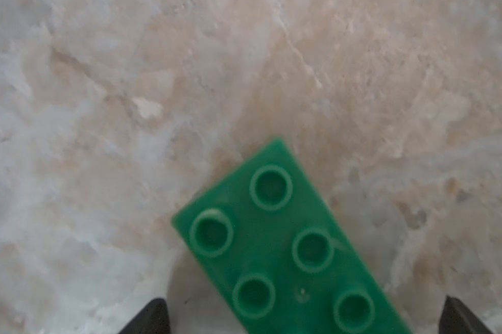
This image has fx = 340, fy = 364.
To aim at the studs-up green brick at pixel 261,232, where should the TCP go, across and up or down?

Adjust 1.0 centimetres left and 2.7 centimetres up.

